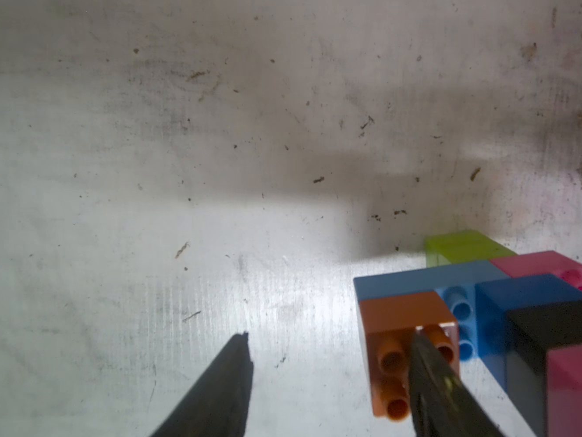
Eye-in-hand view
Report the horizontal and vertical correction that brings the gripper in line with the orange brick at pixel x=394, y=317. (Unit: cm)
Right: 2.2 centimeters, up: 0.3 centimeters.

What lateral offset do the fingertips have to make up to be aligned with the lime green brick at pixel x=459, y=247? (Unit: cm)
Right: 7.1 centimeters.

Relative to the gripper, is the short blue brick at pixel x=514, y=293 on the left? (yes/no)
No.

